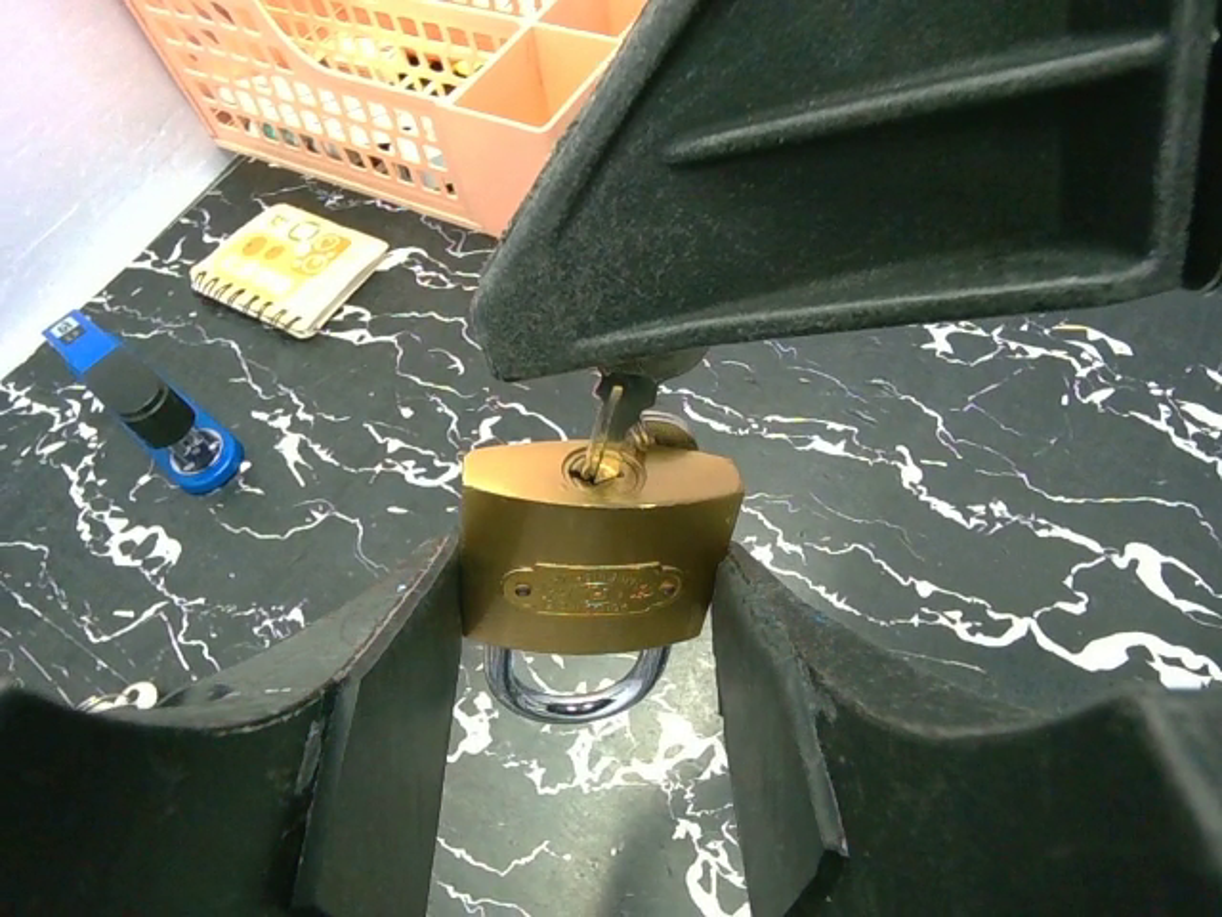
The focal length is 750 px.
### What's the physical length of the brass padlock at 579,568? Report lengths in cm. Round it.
Around 5 centimetres.

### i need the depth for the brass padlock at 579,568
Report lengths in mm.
Around 129 millimetres.

